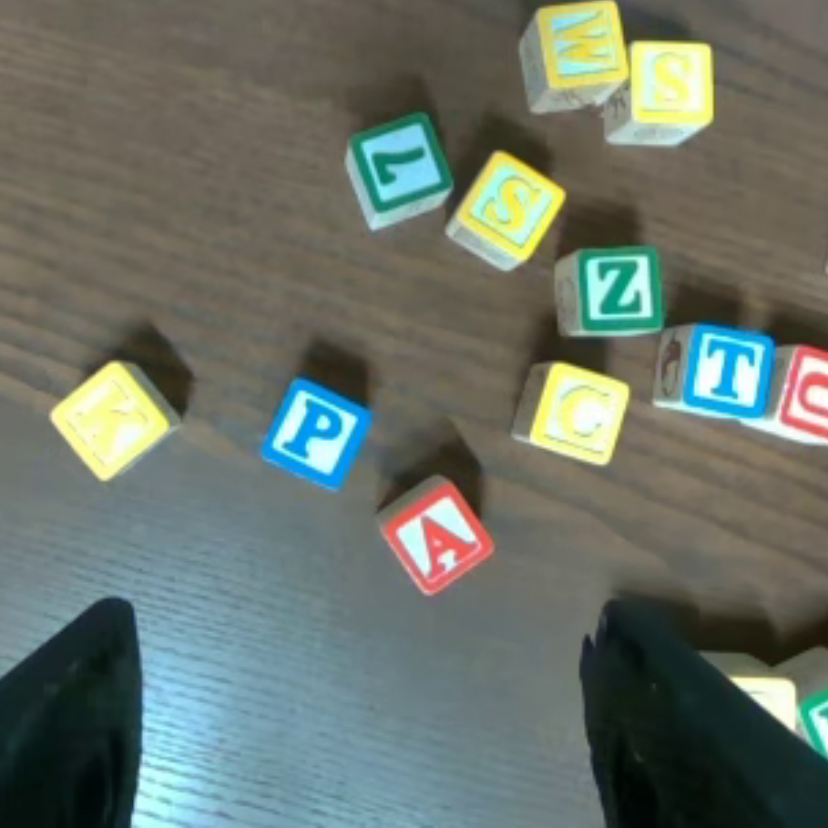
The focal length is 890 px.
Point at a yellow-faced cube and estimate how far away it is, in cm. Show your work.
Location: (577, 400)
Edge pixels: (559, 451), (584, 370)
Size in pixels = sqrt((584 - 559)**2 + (451 - 370)**2) = 85 px
Physical size ~ 3.0 cm
Depth = focal length * physical size / size in pixels = 890 * 3.0 / 85 = 31.4 cm
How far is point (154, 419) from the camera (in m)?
0.304
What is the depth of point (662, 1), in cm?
35.3
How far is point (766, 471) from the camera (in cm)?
34.3
